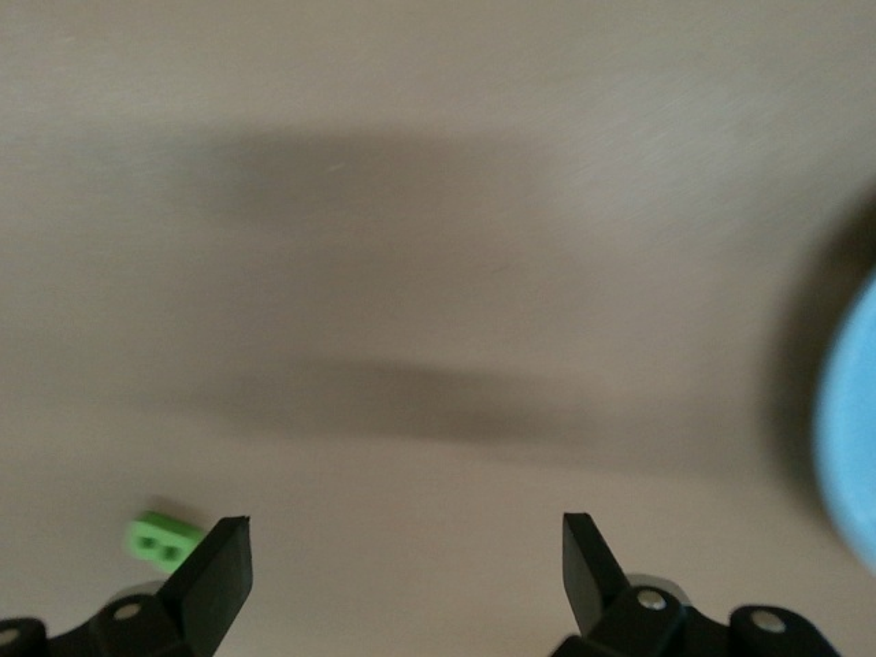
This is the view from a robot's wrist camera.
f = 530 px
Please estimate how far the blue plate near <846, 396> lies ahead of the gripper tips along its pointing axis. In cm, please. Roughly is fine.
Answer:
About 3 centimetres along the axis.
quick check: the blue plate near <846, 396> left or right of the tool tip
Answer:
My answer: right.
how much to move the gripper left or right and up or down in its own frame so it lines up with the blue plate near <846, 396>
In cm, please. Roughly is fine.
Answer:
It's 16 centimetres right and 3 centimetres up in the gripper's frame.
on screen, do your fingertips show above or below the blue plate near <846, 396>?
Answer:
The fingertips appear below the blue plate near <846, 396> in the image.
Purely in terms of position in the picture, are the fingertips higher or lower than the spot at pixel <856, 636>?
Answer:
In the picture, the fingertips appear higher than the spot at pixel <856, 636>.
